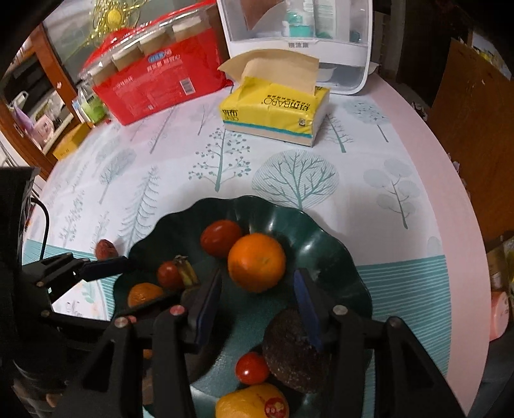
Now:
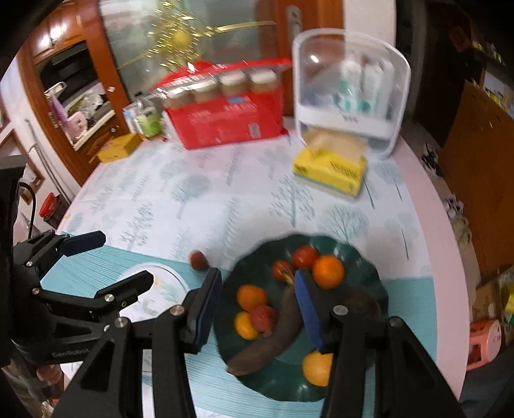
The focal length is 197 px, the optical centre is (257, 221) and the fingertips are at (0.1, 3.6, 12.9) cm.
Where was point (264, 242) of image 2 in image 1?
[163, 217]
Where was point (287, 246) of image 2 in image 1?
[199, 220]
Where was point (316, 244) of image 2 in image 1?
[240, 214]
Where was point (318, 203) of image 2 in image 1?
[256, 154]
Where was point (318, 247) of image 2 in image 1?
[243, 220]
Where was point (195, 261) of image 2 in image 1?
[99, 252]
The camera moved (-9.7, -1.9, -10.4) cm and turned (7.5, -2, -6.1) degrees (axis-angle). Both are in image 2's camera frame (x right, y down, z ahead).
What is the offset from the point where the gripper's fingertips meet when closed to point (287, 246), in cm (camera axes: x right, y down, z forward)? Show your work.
Match in image 1: (199, 220)
Lens distortion: small
Without the rotation = (199, 220) rotated by (-7.5, 2, 6.1) degrees = (205, 240)
Parallax in x = 205 - 287 = -82 px
Pixels from centre = 205 - 257 = -52 px
Depth = (focal length * move right - pixels from centre * move ahead) / parallax = (197 * (-9.7) - (-52) * (-10.4)) / (-82) = (-1910.9 - 540.8) / (-82) = -2451.7 / (-82) = 29.9 cm
Right of the camera = (x - centre x) * depth / focal length = (287 - 257) * 29.9 / 197 = 4.6 cm
Down from the camera = (y - centre y) * depth / focal length = (246 - 221) * 29.9 / 197 = 3.8 cm
Offset = (right, down, depth) - fingertips = (4.6, 3.8, 29.9) - (0.1, 3.6, 12.9) = (4.5, 0.2, 17.0) cm
Between the fingers? no
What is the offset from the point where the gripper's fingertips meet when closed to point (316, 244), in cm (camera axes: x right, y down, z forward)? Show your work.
Match in image 1: (240, 214)
Lens distortion: small
Without the rotation = (240, 214) rotated by (-7.5, 2, 6.1) degrees = (246, 238)
Parallax in x = 246 - 316 = -70 px
Pixels from centre = 246 - 257 = -11 px
Depth = (focal length * move right - pixels from centre * move ahead) / parallax = (197 * (-9.7) - (-11) * (-10.4)) / (-70) = (-1910.9 - 114.4) / (-70) = -2025.3 / (-70) = 28.9 cm
Right of the camera: about 8.9 cm
Down from the camera: about 3.5 cm
Offset = (right, down, depth) - fingertips = (8.9, 3.5, 28.9) - (0.1, 3.6, 12.9) = (8.8, -0.1, 16.0) cm
Between the fingers? no
